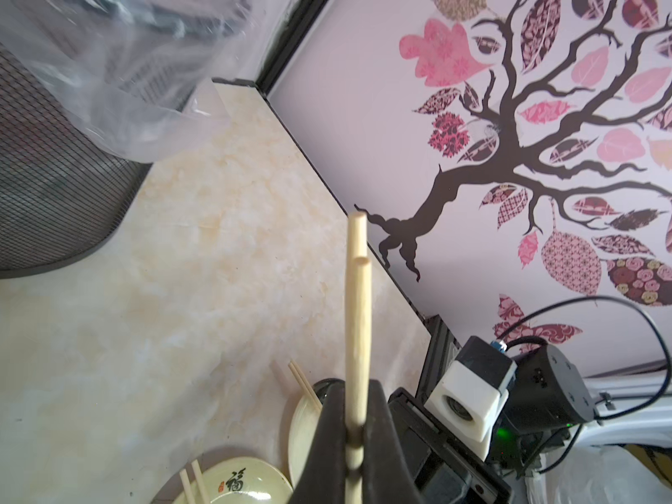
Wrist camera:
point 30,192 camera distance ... 187 millimeters
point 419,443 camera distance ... 210 millimeters
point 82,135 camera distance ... 171 millimeters
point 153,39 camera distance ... 127 millimeters
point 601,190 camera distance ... 501 millimeters
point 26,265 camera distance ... 255 millimeters
